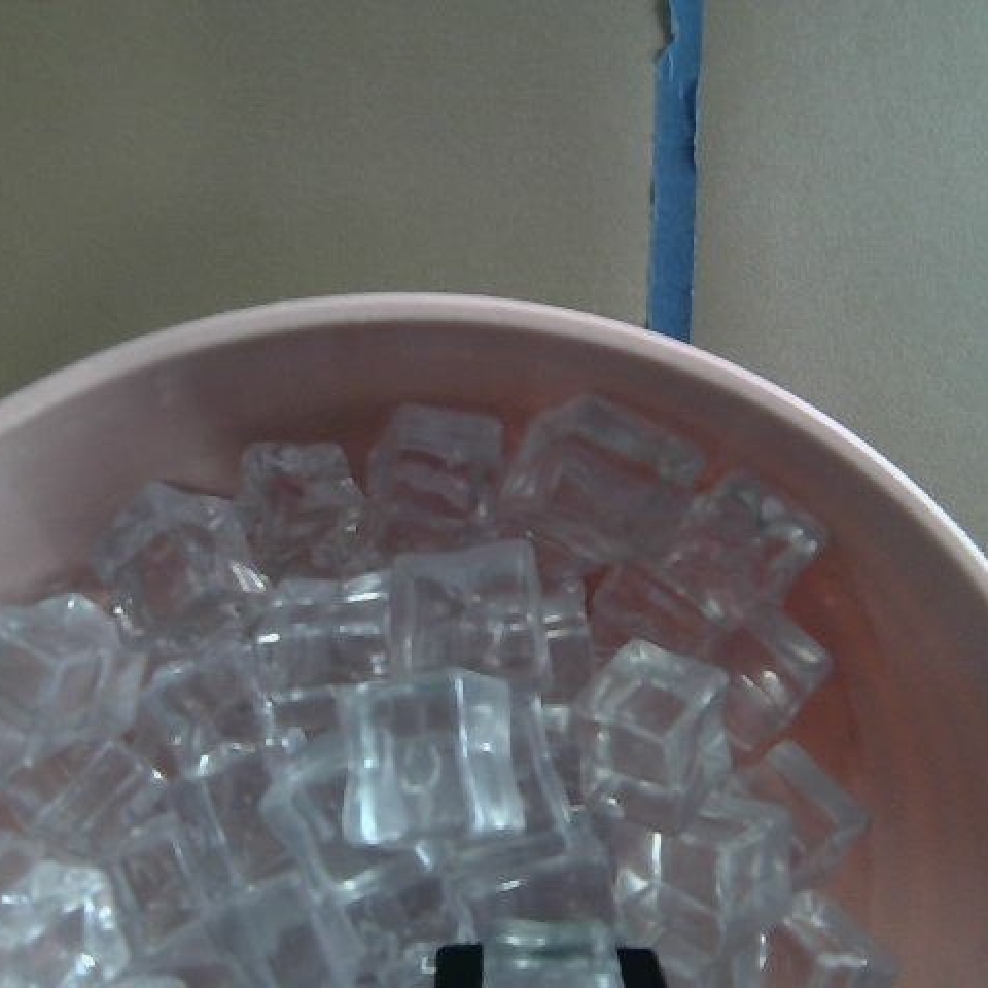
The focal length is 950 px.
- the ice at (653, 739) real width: 2.6 centimetres
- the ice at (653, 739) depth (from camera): 16.2 centimetres
